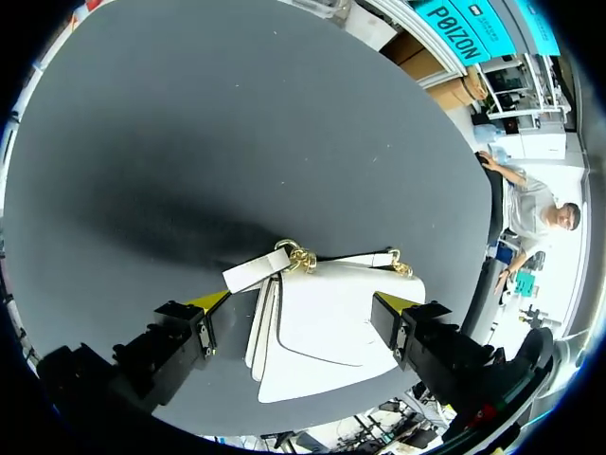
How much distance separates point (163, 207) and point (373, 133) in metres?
0.239

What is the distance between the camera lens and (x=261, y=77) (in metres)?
0.159

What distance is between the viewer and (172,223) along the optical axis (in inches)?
5.71

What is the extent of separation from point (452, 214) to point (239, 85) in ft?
1.330

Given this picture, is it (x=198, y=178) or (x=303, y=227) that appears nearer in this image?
(x=198, y=178)

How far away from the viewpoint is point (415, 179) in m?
0.254

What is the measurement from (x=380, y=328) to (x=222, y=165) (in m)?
0.168

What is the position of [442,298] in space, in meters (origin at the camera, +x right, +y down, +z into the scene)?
(0.307, 0.159, 0.340)

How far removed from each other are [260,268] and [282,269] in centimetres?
1.6

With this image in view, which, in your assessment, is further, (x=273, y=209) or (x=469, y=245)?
(x=469, y=245)

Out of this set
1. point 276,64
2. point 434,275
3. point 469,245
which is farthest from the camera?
point 469,245

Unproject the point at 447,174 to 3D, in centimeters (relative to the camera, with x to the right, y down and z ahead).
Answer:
(27.1, -9.5, 29.6)

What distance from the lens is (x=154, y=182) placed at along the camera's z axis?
0.134 m

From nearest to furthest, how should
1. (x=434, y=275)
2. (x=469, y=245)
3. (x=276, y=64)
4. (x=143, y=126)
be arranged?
(x=143, y=126)
(x=276, y=64)
(x=434, y=275)
(x=469, y=245)

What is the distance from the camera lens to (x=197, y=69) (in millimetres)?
132

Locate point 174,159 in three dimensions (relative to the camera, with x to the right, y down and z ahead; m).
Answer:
(-0.109, -0.056, 0.139)

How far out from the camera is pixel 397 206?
9.51 inches

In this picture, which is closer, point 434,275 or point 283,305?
point 283,305

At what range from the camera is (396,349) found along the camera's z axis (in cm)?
7.2

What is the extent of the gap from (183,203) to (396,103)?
0.297 metres

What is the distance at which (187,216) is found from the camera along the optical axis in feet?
0.491

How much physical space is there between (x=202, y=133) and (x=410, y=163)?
262mm

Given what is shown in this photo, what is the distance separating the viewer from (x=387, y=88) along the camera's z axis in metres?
0.222
